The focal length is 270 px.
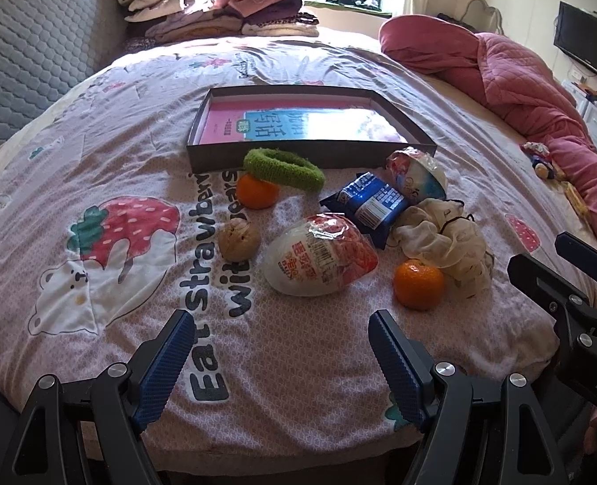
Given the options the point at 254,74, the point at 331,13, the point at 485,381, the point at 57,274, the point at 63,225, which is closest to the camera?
the point at 485,381

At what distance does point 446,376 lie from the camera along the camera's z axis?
68mm

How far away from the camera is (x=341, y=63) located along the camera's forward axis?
0.64 metres

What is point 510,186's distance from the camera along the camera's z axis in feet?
1.09

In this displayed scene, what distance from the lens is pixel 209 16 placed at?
931 mm

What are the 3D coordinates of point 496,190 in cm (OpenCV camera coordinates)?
(28.8, -7.5, 31.6)

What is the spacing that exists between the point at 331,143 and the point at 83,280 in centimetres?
27.5

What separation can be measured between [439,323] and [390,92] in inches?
20.79

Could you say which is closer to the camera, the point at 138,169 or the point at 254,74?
the point at 138,169

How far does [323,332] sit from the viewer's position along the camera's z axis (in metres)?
0.17

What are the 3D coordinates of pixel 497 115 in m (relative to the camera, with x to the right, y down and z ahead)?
(0.634, -0.396, 0.625)

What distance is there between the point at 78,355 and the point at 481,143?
61.6 centimetres

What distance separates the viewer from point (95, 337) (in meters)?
0.15

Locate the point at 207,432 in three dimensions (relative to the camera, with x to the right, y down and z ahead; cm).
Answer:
(-5.5, 11.8, 13.3)

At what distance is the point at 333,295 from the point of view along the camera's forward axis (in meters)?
0.19

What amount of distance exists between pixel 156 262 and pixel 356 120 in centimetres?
35.1

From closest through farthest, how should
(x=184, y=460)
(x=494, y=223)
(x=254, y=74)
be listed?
(x=184, y=460) < (x=494, y=223) < (x=254, y=74)

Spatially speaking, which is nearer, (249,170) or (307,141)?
(249,170)

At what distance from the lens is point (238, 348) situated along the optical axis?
163 millimetres

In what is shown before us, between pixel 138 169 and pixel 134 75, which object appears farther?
pixel 134 75

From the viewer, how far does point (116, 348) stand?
0.15 m

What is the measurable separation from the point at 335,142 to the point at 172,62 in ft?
2.13

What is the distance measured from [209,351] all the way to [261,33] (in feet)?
4.37
